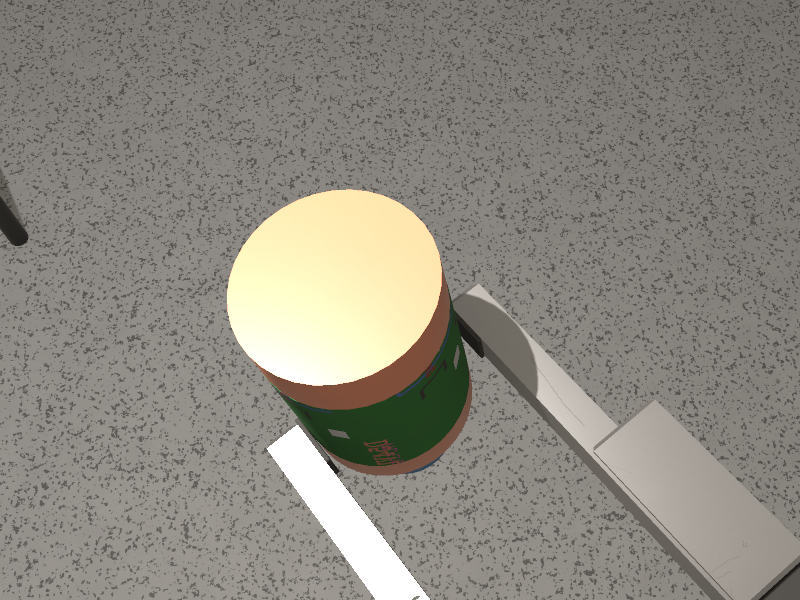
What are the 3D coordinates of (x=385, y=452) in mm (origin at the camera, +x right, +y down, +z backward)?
(-4, 38, -227)

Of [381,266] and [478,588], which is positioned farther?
[478,588]

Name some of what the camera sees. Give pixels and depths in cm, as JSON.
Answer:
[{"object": "bottle", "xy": [355, 329], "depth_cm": 18.9}]

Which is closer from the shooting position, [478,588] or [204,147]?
[478,588]

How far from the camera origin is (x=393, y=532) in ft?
3.867

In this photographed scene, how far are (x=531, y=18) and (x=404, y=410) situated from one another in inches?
57.72

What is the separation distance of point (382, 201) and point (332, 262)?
0.72 inches

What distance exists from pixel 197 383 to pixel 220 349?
0.193 feet

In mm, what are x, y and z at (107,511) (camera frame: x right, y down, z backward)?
(-386, 279, -1186)

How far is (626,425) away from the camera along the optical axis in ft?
0.702

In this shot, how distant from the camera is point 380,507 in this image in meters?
1.193

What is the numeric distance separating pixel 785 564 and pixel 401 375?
93mm

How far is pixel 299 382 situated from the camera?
186 millimetres

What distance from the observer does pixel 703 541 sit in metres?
0.200

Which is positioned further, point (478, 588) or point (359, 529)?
point (478, 588)

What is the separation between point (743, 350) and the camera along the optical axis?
1297 millimetres

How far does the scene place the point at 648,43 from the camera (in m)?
1.540

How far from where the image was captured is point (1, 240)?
135.9 cm
